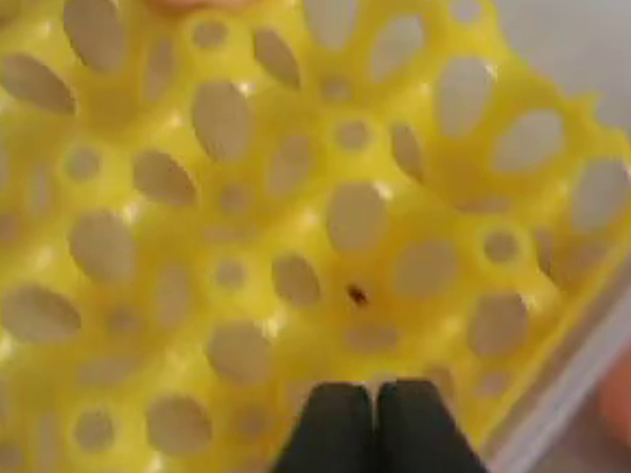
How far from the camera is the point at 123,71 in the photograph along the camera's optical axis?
0.983ft

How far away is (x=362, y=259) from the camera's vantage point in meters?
0.283

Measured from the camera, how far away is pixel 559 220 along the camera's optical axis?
0.288 metres

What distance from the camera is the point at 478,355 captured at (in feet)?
0.890

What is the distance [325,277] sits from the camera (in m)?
0.282

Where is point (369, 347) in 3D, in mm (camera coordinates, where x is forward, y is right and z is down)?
(275, 14, 28)

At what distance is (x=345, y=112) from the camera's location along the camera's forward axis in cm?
27.4

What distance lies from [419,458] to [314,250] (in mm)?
181

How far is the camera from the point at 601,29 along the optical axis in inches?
13.33

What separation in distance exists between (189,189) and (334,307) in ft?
0.164

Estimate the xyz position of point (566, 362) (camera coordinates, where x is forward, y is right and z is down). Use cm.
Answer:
(30.3, 7.0, 3.5)

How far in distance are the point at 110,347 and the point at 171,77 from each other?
71 millimetres

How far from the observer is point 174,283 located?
28.2 cm

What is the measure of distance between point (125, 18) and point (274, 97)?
0.048 m

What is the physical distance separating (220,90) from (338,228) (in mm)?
48

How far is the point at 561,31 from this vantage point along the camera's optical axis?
1.111 feet

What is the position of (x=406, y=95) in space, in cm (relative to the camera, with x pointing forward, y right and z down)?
(28.3, 2.4, -3.7)

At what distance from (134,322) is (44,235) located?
0.107 feet
